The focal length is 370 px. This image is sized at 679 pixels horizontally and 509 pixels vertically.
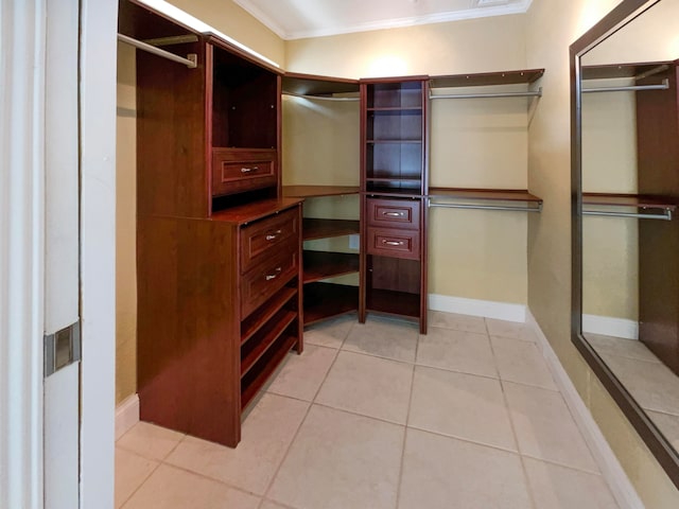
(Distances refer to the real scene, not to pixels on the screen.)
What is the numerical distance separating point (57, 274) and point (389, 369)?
2.09m

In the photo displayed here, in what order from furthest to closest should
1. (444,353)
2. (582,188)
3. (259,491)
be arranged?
(444,353), (582,188), (259,491)

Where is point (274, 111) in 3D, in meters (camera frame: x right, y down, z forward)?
(-0.40, -0.87, 2.24)

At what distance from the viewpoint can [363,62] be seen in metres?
3.16

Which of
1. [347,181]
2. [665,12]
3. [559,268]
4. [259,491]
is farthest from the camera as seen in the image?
[347,181]

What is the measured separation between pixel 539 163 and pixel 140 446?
2885 millimetres

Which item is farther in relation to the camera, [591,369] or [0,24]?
[591,369]

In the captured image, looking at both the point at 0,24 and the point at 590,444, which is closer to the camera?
the point at 0,24

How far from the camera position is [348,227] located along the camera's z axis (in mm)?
3006

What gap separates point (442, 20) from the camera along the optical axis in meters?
2.92

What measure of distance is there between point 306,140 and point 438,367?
7.25 feet

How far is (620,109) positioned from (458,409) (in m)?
1.59

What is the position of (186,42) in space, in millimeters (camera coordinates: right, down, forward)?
(-660, -911, 1589)

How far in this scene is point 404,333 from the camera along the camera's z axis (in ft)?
9.40

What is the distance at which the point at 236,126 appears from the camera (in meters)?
2.34

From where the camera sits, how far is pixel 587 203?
1.77 m

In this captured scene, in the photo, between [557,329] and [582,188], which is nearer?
[582,188]

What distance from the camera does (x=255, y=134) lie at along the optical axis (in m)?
2.30

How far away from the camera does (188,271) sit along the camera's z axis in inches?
65.8

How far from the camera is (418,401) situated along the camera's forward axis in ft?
6.69

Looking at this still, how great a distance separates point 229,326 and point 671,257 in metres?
1.68

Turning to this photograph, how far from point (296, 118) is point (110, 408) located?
3042 mm

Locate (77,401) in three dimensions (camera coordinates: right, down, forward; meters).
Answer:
(-0.42, 0.23, 0.59)
